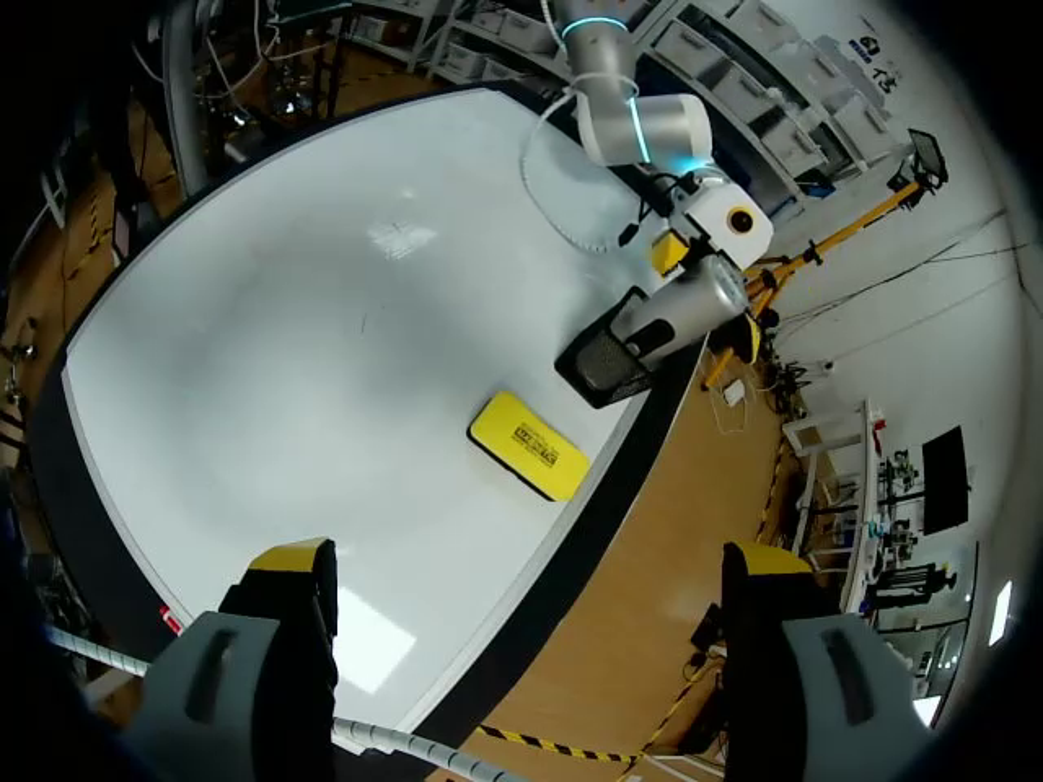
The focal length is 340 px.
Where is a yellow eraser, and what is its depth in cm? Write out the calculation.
Location: (506, 430)
Opposite edges: (482, 409), (577, 486)
Size in pixels = √((577 - 482)² + (486 - 409)²) = 122 px
True size ≈ 11.0 cm
Distance from the camera = focal length · true size / size in pixels = 340 · 11.0 / 122 = 30.7 cm
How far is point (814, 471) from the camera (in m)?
1.75
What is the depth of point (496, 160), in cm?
42.1
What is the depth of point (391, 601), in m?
0.23
